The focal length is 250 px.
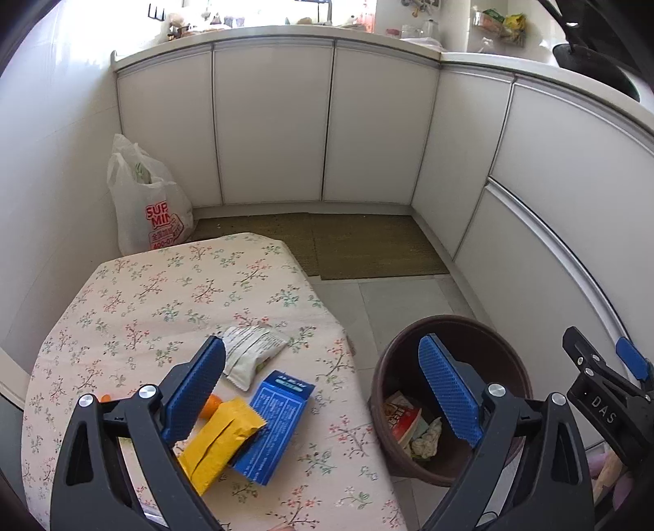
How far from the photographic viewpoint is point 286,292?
410 millimetres

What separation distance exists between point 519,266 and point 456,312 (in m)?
0.293

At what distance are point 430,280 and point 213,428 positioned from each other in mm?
805

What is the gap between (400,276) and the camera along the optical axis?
83.6cm

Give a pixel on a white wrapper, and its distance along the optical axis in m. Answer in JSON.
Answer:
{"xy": [254, 353], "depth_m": 0.305}

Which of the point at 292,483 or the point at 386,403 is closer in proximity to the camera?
the point at 292,483

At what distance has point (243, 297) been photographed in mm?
396

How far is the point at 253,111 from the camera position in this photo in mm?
709

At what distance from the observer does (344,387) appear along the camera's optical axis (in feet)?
0.979

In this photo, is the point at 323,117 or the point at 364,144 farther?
the point at 364,144

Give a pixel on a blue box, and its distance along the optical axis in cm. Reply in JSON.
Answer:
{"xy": [276, 425], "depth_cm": 22.2}

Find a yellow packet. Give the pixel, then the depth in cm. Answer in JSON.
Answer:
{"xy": [219, 439], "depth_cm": 19.1}

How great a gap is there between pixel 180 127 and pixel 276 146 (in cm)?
36.9

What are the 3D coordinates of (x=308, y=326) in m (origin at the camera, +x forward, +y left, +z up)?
(0.367, 0.020, -0.083)

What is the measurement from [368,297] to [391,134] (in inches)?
23.94

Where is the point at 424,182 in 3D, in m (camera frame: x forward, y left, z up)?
(0.920, -0.413, 0.355)

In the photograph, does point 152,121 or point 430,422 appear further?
point 152,121

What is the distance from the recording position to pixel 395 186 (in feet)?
3.243

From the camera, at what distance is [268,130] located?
76.7 centimetres

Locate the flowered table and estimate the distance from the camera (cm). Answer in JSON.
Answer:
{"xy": [135, 294], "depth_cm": 37.3}

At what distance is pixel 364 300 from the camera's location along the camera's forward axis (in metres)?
0.749
